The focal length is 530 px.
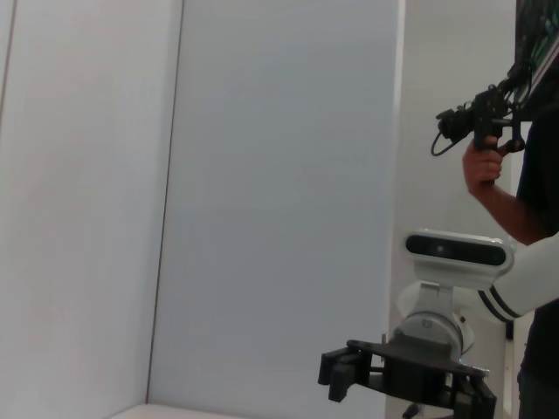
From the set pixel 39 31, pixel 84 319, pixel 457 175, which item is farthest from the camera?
pixel 457 175

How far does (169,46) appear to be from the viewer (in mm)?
955

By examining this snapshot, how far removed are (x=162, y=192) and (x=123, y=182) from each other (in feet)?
0.428

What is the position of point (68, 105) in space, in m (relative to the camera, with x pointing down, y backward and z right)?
(-0.138, -0.693, -0.265)

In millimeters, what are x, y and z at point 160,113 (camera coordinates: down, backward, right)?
(-173, -929, -197)

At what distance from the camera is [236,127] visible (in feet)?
3.095

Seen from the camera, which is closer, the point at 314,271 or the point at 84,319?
the point at 84,319

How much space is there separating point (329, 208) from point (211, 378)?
0.346 meters

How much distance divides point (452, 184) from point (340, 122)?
1.237 m

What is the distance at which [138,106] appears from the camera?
85.9 cm

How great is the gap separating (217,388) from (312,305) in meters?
0.212

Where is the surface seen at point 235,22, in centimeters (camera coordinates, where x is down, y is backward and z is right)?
(-34.6, -97.3, -6.9)

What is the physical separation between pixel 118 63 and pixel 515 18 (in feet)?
5.710

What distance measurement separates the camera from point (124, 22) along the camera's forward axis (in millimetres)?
814

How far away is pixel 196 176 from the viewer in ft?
3.119

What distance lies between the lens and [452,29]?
81.32 inches

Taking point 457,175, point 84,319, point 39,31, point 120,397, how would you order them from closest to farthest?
point 39,31 → point 84,319 → point 120,397 → point 457,175

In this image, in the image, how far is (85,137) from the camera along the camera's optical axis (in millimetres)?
728

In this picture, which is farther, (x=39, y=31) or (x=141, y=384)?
(x=141, y=384)

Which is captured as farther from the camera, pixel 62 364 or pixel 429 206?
pixel 429 206

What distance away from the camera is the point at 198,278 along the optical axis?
923 millimetres

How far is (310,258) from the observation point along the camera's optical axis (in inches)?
34.49

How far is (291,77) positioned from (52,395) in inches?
24.22
